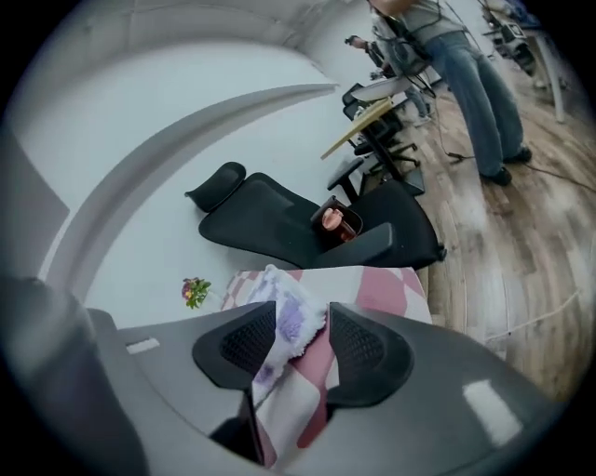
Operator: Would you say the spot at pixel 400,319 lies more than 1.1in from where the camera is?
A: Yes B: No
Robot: A
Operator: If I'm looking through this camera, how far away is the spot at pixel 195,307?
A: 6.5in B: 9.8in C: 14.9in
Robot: C
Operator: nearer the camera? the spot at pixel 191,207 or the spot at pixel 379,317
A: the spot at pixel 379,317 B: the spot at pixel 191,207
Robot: A
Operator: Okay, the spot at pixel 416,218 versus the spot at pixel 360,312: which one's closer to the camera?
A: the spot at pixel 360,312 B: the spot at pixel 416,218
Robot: A
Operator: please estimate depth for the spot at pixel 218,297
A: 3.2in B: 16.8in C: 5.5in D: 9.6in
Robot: B
